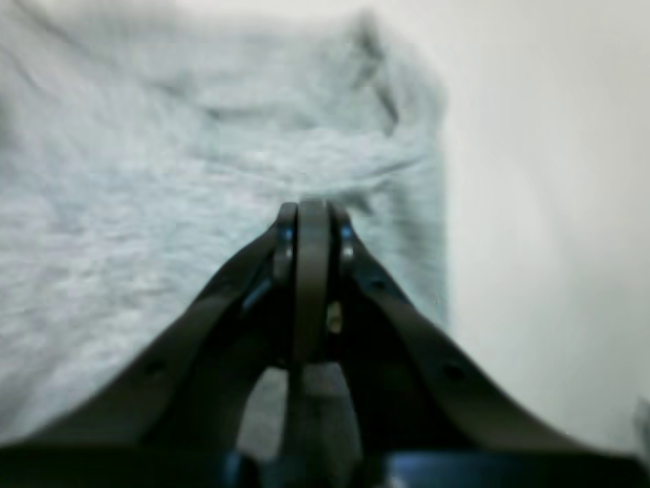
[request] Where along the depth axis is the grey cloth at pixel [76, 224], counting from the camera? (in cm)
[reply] 18.2 centimetres.
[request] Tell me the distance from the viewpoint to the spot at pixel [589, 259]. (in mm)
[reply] 258 millimetres.
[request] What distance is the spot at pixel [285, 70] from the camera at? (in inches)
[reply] 9.5 inches.
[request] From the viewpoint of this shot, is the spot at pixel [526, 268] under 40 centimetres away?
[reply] Yes.
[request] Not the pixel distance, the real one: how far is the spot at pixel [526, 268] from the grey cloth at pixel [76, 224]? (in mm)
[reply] 266 millimetres.
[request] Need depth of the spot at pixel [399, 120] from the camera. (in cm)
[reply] 25.2 centimetres.
